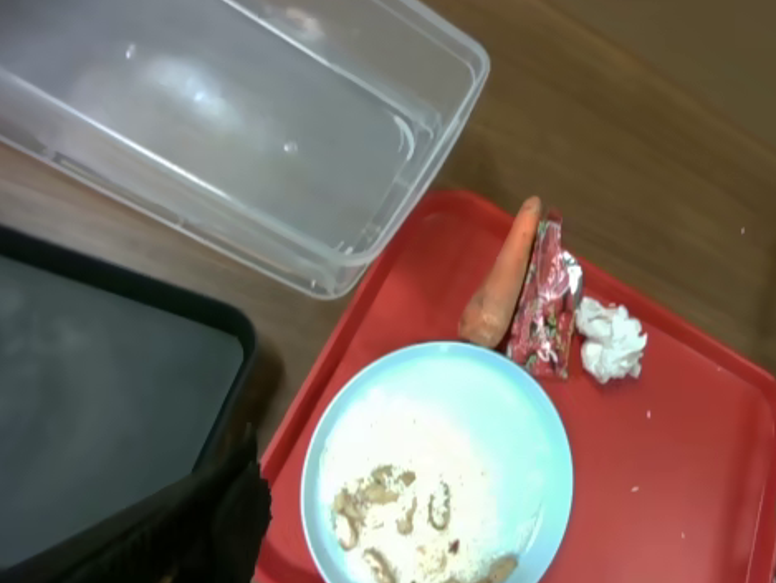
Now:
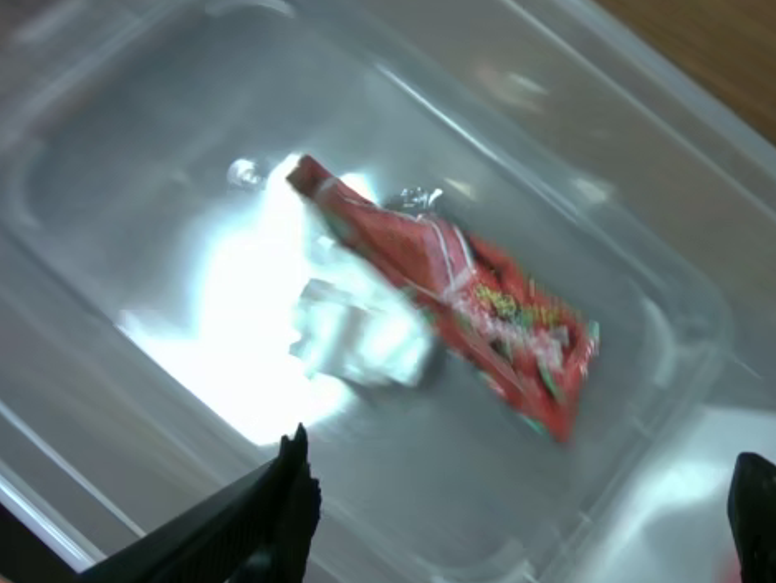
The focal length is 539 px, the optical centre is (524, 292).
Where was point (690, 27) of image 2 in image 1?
out of view
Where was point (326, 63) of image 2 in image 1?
out of view
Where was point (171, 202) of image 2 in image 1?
[55, 68]
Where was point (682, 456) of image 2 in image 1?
hidden
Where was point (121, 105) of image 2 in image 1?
out of view
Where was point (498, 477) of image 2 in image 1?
[317, 211]
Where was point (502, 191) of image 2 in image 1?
[289, 60]
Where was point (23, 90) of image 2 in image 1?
out of view
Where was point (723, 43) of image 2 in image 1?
out of view
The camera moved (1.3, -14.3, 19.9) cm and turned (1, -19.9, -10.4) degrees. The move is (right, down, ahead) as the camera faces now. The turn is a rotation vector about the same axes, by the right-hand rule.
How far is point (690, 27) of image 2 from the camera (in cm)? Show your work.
Match in image 1: out of view, so can't triangulate
Depth ≈ 29.5 cm
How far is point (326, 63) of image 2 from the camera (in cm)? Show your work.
Match in image 1: out of view, so can't triangulate
Depth ≈ 25.7 cm
